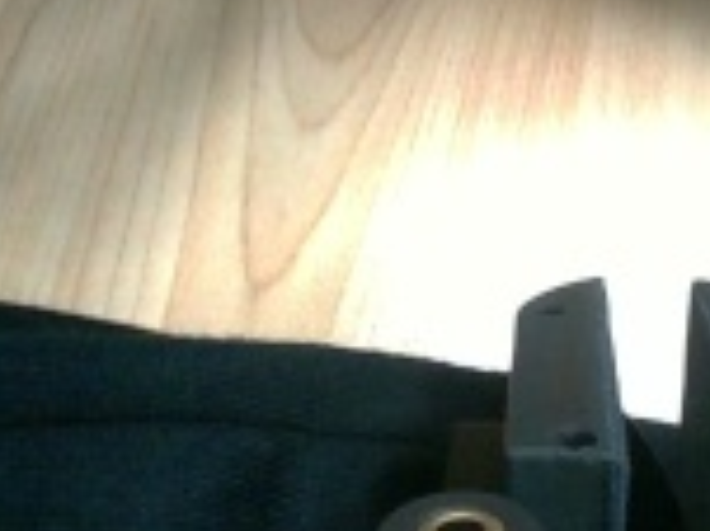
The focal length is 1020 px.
Between pixel (265, 434) and pixel (505, 143), what's closest to the camera? Reply in plain English.
Closer: pixel (265, 434)
What distance is pixel (463, 505) from the camera at? Reply in plain English.
Maybe 7.4 centimetres.
Pixel (152, 293) and pixel (397, 63): distance? Reply in plain English.
That's roughly 5.9 centimetres.
What's the distance between pixel (265, 434) and pixel (430, 331)? Reply in plain English.
Roughly 4.7 centimetres in a straight line.
